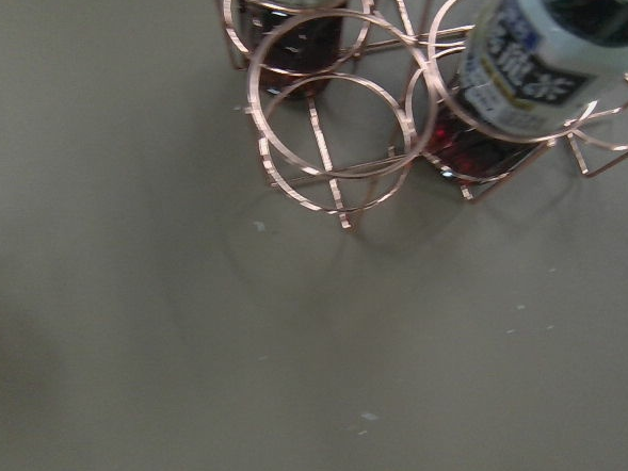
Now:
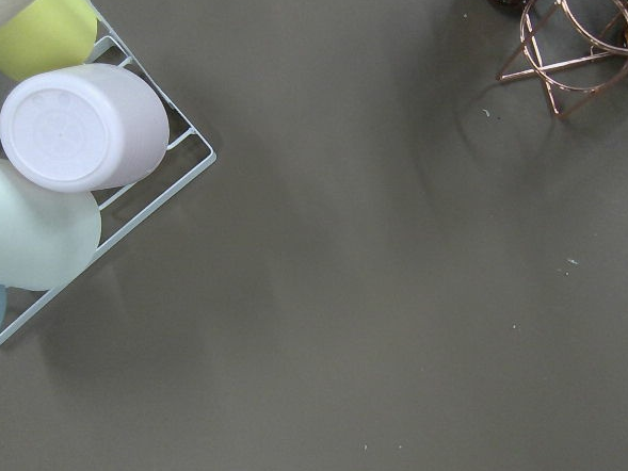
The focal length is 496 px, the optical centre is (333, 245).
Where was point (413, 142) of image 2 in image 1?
[164, 262]
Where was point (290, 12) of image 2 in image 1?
[24, 100]
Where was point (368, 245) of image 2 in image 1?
[93, 398]
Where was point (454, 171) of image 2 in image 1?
[215, 299]
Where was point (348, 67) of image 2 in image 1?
[89, 168]
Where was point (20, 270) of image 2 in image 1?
out of view
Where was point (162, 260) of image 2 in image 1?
out of view
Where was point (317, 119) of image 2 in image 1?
[42, 233]
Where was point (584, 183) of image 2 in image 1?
[381, 315]
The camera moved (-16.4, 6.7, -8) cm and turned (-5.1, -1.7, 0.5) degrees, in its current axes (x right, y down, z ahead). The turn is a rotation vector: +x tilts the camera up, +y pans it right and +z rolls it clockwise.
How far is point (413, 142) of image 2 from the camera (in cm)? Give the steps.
Same point in image 1: (164, 262)
Lens distortion: small
With the camera's turn undone = (164, 262) rotated by (5.1, 1.7, -0.5) degrees = (180, 219)
Disparity in x = 180 - 413 = -233 px
Pixels from centre = 180 - 333 = -153 px
Depth = (focal length × move right - pixels from centre × move ahead) / disparity = (496 × (-16.4) - (-153) × (-8)) / (-233) = (-8134.4 - 1224) / (-233) = -9358.4 / (-233) = 40.2 cm
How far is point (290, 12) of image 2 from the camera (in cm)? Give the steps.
Same point in image 1: (24, 100)
Lens distortion: small
With the camera's turn undone = (24, 100) rotated by (5.1, 1.7, -0.5) degrees = (34, 57)
Disparity in x = 34 - 290 = -256 px
Pixels from centre = 34 - 333 = -299 px
Depth = (focal length × move right - pixels from centre × move ahead) / disparity = (496 × (-16.4) - (-299) × (-8)) / (-256) = (-8134.4 - 2392) / (-256) = -10526.4 / (-256) = 41.1 cm
